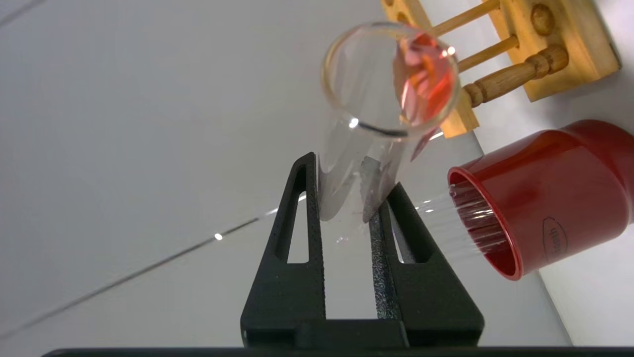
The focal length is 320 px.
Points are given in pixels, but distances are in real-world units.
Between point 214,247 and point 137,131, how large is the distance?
0.626 ft

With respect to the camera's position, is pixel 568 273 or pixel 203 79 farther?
pixel 203 79

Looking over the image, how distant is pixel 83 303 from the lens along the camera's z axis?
18.23 inches

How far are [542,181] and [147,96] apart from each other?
0.448 metres

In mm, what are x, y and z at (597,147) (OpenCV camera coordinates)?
(163, -17, 182)

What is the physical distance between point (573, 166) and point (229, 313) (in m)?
0.422

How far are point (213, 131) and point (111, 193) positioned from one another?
0.570 feet

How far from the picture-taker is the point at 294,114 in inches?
16.27

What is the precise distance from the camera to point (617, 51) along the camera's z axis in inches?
6.66

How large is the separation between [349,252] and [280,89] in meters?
0.229

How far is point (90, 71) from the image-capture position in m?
0.434

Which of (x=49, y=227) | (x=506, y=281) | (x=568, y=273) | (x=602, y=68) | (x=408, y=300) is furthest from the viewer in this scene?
(x=49, y=227)

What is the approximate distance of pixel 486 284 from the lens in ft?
1.314

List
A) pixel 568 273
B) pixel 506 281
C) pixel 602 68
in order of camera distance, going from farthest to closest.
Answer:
pixel 506 281
pixel 568 273
pixel 602 68

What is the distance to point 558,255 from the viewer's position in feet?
0.607

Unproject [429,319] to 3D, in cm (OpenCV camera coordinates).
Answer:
(2.5, 3.1, 6.8)

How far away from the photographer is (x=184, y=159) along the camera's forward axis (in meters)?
0.432

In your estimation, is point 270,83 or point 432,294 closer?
point 432,294

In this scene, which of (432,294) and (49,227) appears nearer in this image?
(432,294)

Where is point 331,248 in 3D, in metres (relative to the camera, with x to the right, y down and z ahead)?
(0.023, 0.095, 0.418)

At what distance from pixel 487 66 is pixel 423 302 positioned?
29.2cm

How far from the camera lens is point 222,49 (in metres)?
0.416

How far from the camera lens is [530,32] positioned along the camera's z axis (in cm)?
20.3
